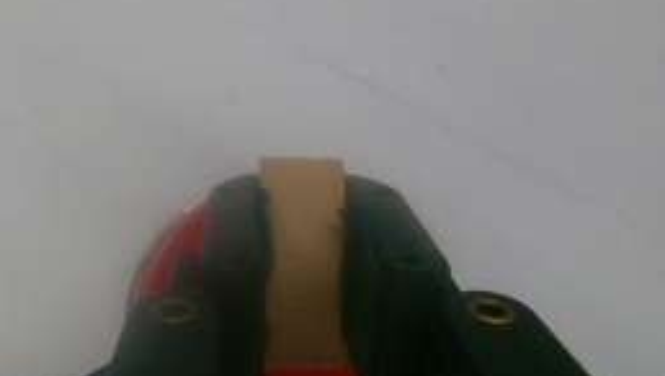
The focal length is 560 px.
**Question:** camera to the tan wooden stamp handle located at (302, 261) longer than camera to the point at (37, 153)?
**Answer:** Nope.

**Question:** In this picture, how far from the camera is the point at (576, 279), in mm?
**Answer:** Approximately 185 mm.

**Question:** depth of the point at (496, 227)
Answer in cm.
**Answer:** Roughly 18.7 cm.

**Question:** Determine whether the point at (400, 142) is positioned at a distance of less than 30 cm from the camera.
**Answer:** Yep.

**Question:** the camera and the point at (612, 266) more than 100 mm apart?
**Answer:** Yep.

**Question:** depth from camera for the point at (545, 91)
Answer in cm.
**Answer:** 22.0 cm, roughly.

